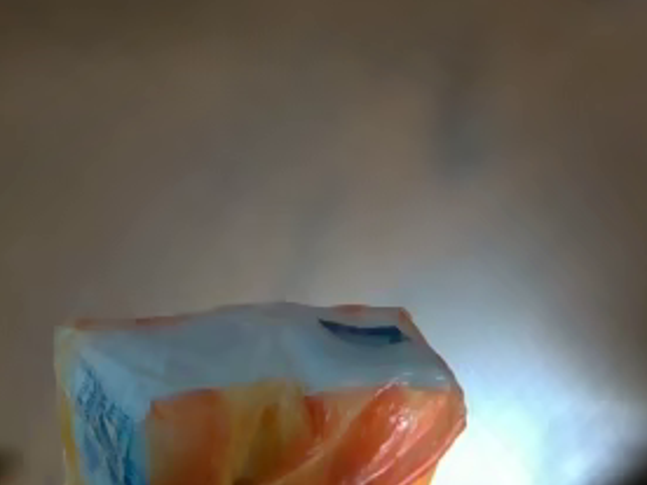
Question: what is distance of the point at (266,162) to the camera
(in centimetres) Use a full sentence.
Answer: Along the camera's viewing axis, the point at (266,162) is 35.0 cm out.

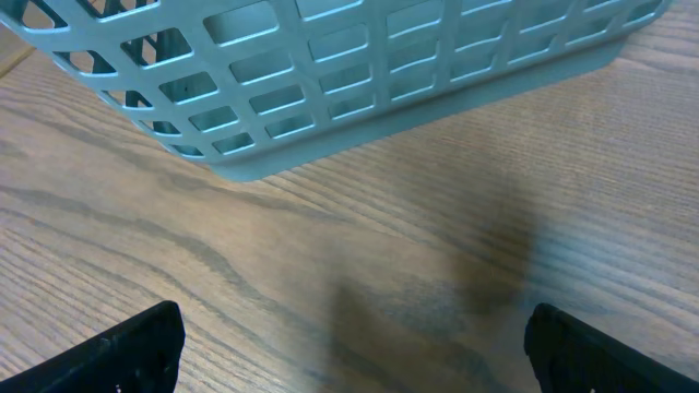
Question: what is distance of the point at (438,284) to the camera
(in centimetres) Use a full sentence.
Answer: Along the camera's viewing axis, the point at (438,284) is 19.3 cm out.

